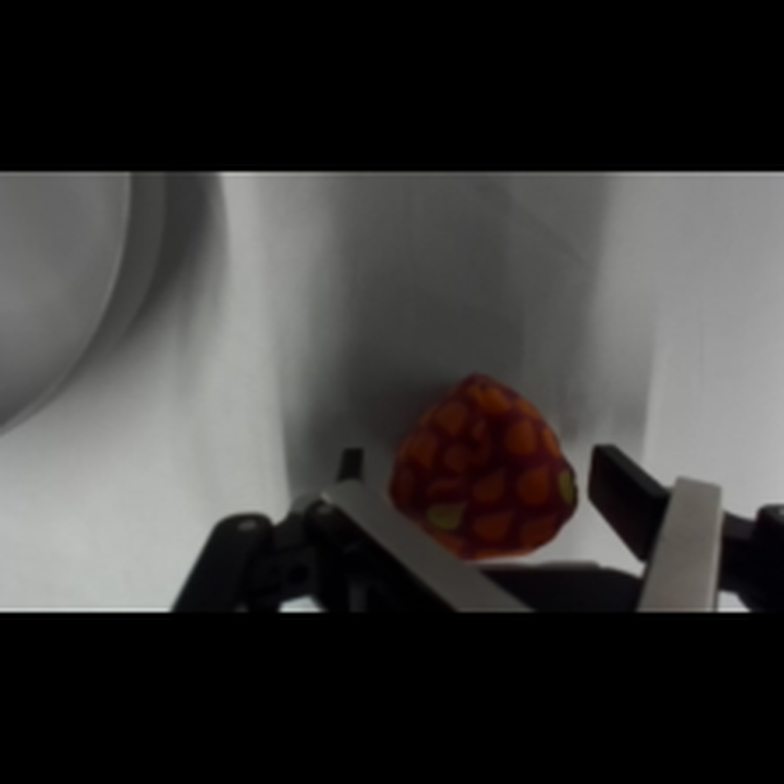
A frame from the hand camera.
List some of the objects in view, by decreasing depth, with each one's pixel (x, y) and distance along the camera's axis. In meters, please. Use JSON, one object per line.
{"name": "gray metal bowl", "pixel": [78, 250], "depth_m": 0.157}
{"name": "red toy strawberry", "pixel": [484, 470], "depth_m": 0.135}

